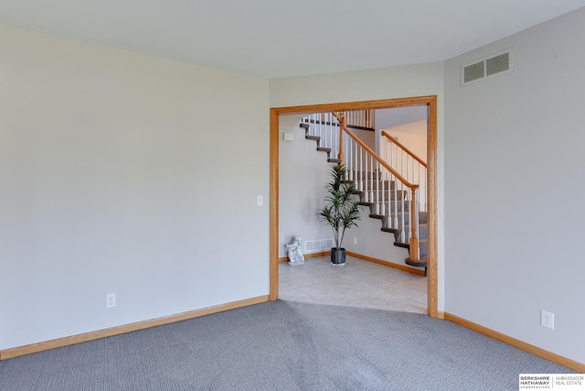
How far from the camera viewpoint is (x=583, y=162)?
6.90ft

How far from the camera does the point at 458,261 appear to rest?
2922mm

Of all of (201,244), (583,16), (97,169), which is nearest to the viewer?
(583,16)

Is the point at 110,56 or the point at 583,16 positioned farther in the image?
the point at 110,56

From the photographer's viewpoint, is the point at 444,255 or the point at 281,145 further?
the point at 281,145

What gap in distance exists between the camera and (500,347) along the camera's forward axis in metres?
2.46

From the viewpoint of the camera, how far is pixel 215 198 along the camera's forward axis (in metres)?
3.20

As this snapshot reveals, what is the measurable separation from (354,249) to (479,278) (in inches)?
118

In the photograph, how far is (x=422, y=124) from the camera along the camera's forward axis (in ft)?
19.6

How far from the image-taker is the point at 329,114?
20.1 feet

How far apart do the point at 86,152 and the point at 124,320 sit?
4.87ft

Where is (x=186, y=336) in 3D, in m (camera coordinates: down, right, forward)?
(1.21, -0.91, 2.65)

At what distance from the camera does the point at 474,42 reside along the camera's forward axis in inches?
102

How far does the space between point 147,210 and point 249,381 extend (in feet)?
5.62

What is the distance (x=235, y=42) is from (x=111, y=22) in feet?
2.97

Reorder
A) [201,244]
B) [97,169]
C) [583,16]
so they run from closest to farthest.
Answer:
1. [583,16]
2. [97,169]
3. [201,244]

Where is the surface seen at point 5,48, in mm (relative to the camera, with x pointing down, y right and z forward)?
(-1102, -2147, 2322)

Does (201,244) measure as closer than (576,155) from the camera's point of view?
No

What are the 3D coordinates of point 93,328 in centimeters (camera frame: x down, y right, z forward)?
(112, -168, 261)

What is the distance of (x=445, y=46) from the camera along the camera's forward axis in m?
2.67

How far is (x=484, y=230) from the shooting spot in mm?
2705

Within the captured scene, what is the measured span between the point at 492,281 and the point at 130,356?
2.98 meters

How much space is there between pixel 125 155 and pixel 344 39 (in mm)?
2116
